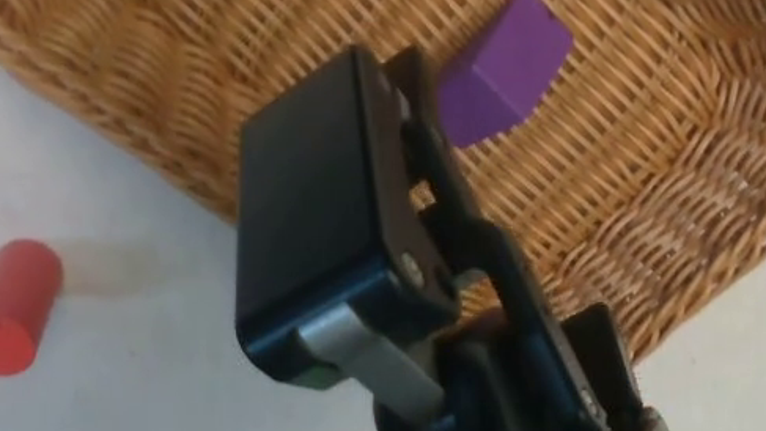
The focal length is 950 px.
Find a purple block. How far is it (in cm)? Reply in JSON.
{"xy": [494, 84], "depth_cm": 33.7}
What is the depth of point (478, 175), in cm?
38.9
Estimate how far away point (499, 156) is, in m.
0.385
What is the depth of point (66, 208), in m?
0.405
